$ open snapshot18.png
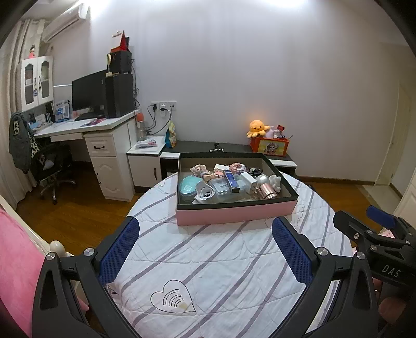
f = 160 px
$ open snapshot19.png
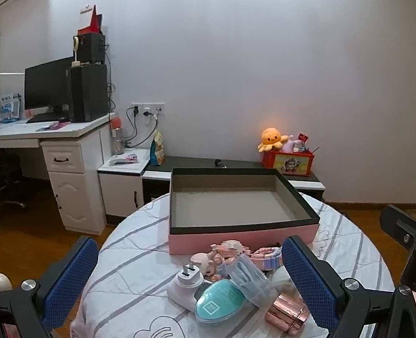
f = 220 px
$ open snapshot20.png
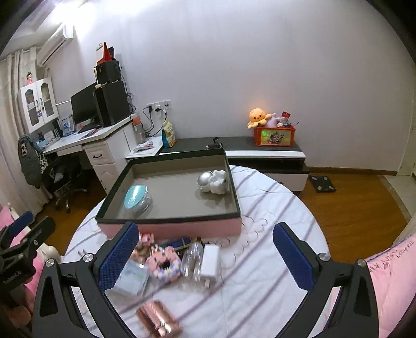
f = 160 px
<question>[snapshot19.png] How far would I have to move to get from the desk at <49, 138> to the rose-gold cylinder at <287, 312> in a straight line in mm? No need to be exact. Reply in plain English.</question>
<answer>That's roughly 1344 mm.</answer>
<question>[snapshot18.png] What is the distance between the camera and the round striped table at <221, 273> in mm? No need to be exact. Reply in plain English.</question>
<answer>The round striped table at <221, 273> sits about 232 mm away.</answer>
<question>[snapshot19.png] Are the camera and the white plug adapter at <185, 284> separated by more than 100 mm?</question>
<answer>yep</answer>
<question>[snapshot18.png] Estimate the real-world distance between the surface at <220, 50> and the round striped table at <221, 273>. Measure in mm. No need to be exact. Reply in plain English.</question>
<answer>Somewhere around 1511 mm.</answer>
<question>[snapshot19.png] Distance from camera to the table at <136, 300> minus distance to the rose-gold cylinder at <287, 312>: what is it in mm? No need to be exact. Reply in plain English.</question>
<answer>by 37 mm</answer>
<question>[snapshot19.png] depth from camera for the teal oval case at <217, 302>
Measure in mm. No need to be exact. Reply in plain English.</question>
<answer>Its depth is about 242 mm.</answer>
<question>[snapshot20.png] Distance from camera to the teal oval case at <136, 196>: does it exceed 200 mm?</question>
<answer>yep</answer>
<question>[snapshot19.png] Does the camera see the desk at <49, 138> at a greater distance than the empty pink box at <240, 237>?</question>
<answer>yep</answer>
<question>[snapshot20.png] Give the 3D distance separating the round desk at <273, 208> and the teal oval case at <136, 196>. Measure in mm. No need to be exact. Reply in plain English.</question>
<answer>approx 292 mm</answer>
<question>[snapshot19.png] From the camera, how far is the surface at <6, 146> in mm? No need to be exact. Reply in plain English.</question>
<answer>Close to 1038 mm.</answer>
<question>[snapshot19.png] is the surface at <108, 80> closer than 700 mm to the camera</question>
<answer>nope</answer>
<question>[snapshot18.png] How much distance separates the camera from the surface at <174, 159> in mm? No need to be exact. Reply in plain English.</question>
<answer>The surface at <174, 159> sits about 1267 mm away.</answer>
